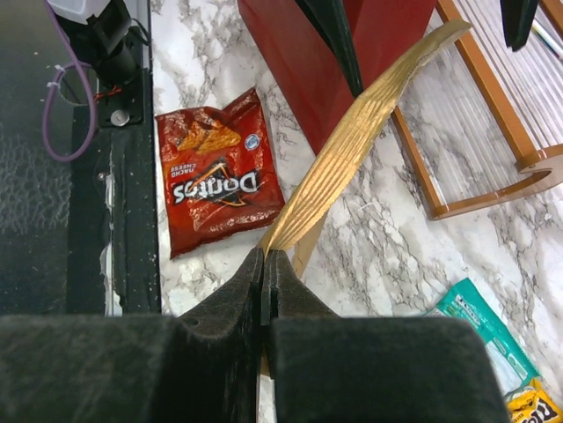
### Quick one: depth of the surface at (468,114)?
(A) 0.335 m (B) 1.467 m (C) 0.547 m (D) 0.896 m
(C)

### Quick one: depth of the surface at (526,166)?
(A) 0.175 m (B) 0.347 m
(B)

### Quick one: depth of the surface at (109,56)?
(A) 0.251 m (B) 0.502 m
(B)

### Quick one: depth of the surface at (29,116)?
(A) 0.554 m (B) 0.289 m
(A)

### Quick one: depth of the surface at (518,263)?
(A) 0.473 m (B) 0.836 m
(A)

### Quick one: depth of the surface at (77,197)?
(A) 0.362 m (B) 0.715 m (C) 0.258 m (D) 0.509 m
(D)

